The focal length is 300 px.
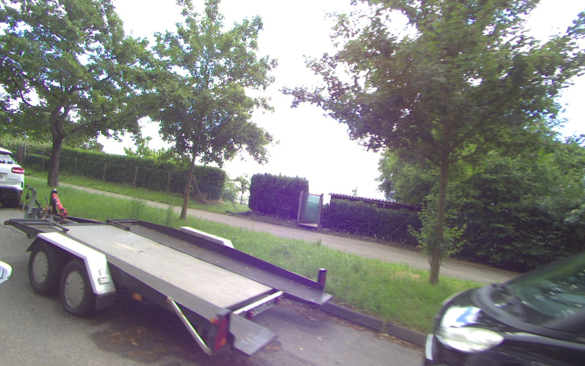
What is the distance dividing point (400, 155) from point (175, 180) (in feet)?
57.2

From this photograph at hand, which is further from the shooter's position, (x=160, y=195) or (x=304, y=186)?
(x=160, y=195)

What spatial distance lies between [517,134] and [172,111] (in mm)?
7789

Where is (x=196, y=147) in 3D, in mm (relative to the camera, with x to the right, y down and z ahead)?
(-2901, -1254, 8964)

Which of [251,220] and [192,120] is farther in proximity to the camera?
[251,220]

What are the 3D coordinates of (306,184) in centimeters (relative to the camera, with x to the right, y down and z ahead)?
(72, -38, 1649)

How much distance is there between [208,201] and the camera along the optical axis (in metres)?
19.1

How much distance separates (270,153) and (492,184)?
8.77m

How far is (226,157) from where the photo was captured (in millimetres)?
11329

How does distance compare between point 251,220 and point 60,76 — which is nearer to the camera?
point 60,76

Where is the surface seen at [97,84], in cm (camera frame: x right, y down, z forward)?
(-785, -407, 1199)

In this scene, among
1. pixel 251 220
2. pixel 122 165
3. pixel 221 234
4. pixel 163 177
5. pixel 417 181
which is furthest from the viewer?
pixel 122 165

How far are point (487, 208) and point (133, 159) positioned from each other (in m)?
22.4

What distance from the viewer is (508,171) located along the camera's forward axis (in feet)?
37.4

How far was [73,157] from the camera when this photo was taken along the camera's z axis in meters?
24.8

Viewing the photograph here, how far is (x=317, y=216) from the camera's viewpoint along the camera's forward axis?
15.7m

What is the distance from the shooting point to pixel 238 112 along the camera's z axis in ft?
24.5

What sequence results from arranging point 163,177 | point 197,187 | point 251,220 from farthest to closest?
1. point 163,177
2. point 197,187
3. point 251,220

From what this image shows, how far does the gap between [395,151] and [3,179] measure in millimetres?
10169

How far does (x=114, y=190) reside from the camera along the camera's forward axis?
20916mm

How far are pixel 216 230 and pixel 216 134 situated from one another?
2.63m

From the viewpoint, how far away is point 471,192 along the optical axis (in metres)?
11.6

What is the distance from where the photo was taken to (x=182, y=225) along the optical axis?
8.02 m
